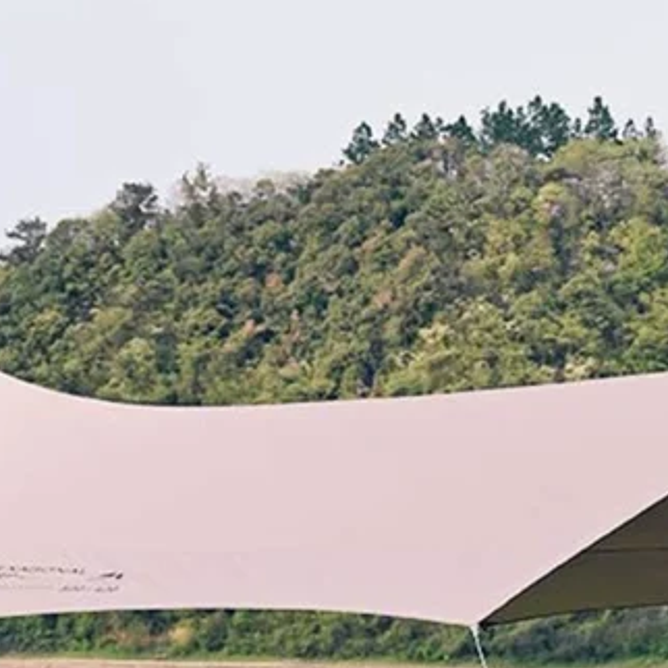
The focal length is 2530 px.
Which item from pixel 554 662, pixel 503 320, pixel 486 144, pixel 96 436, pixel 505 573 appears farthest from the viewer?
pixel 486 144

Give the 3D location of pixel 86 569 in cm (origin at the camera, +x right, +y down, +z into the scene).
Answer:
(-79, 76, 815)

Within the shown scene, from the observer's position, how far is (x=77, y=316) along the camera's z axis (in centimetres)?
5163

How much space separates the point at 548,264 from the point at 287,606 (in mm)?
43639

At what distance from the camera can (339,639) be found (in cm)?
4124

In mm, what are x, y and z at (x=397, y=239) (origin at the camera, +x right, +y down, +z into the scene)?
(1343, -1997, 53810)

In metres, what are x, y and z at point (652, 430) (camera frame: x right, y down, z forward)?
(1.02, 0.31, 8.04)

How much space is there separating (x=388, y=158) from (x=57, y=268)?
392 inches

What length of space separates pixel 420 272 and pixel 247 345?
3.87m

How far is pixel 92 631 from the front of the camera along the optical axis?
43956mm

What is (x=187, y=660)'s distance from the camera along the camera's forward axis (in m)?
41.4

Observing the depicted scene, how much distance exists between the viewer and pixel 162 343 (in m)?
50.6

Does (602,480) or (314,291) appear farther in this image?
(314,291)

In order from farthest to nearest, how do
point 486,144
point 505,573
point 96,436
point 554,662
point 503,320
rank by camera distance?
point 486,144 > point 503,320 > point 554,662 > point 96,436 > point 505,573

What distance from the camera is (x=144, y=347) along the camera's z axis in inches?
1947

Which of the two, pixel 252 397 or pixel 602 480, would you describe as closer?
pixel 602 480

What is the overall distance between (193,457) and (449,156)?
51.1m

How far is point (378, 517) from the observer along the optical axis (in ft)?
26.6

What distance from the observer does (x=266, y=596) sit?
775cm

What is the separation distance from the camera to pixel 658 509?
793cm

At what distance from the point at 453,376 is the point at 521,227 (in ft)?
22.9

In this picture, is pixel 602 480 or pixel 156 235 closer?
pixel 602 480

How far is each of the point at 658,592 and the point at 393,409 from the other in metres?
1.20
